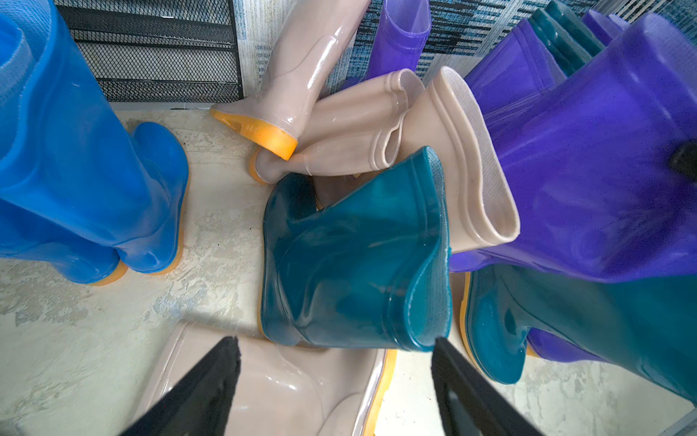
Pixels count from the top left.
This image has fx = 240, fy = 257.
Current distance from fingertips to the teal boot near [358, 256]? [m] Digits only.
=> 0.129
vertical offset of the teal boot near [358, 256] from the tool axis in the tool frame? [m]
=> 0.047 down
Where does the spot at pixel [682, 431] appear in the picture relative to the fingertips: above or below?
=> below
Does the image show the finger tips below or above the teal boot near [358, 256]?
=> below
